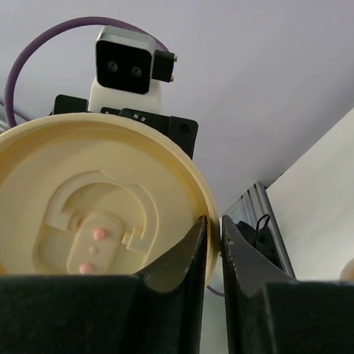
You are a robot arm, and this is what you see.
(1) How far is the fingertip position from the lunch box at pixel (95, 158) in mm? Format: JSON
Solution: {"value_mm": 65}
